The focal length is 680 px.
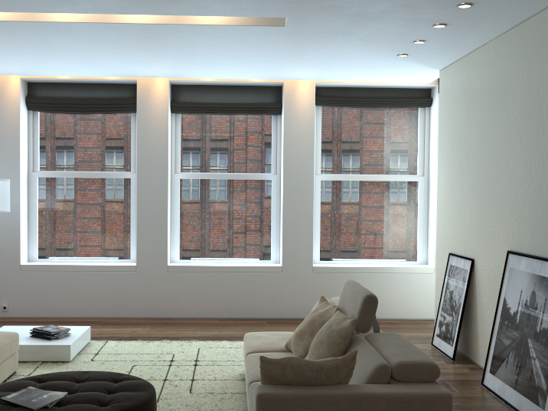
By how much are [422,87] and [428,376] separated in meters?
5.94

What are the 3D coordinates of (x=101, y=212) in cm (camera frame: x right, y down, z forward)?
(-225, 9, 879)

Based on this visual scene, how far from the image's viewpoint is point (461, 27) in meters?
5.74

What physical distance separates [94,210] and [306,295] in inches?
117

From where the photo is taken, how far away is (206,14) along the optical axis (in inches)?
211

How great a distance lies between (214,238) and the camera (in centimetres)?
890

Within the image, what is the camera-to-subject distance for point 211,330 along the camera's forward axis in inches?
309

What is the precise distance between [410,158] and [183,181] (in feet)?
9.92

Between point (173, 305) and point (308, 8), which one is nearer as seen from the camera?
point (308, 8)

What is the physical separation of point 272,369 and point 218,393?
1.98m

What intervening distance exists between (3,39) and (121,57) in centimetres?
121

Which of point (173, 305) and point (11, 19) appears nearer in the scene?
point (11, 19)

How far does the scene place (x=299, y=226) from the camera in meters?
8.63

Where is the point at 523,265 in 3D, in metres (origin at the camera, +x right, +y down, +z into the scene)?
(1.96, 0.47, 5.39)

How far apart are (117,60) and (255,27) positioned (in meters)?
2.09

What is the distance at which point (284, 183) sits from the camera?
8.61 meters

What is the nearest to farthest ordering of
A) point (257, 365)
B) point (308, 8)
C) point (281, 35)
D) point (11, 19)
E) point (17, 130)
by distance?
1. point (257, 365)
2. point (308, 8)
3. point (11, 19)
4. point (281, 35)
5. point (17, 130)

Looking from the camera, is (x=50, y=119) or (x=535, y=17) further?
(x=50, y=119)

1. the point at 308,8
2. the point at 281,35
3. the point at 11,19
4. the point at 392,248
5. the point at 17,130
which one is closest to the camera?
the point at 308,8

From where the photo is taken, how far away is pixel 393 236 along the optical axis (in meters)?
9.05

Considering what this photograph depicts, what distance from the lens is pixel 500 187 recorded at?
5944 mm

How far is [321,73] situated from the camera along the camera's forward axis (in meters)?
7.91

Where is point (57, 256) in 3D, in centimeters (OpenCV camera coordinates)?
(-283, 67, 877)
